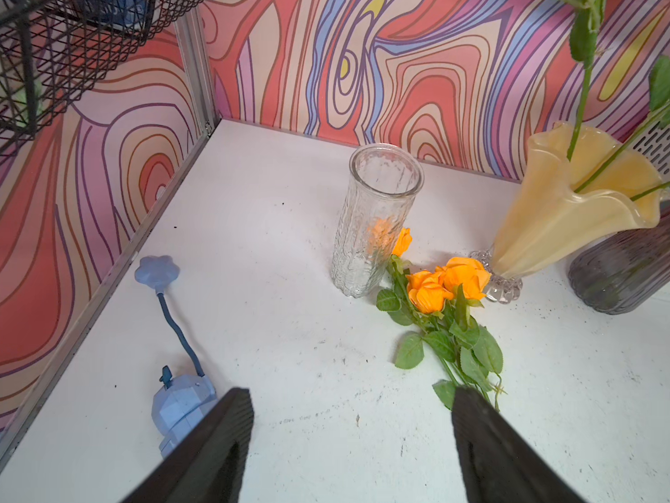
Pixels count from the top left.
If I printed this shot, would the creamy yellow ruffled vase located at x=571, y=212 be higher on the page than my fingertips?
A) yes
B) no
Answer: A) yes
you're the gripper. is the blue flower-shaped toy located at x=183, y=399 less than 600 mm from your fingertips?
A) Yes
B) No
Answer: A) Yes
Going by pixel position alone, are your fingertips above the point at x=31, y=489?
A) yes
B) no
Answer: A) yes
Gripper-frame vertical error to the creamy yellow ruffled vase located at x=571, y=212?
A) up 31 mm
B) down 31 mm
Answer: B) down 31 mm
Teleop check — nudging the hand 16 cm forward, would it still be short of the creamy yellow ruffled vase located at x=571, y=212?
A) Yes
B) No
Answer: A) Yes
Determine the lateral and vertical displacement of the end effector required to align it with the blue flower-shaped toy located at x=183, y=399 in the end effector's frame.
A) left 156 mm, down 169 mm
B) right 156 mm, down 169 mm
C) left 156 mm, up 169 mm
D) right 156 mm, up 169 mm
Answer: A) left 156 mm, down 169 mm
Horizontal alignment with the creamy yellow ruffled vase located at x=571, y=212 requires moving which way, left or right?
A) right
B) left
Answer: A) right
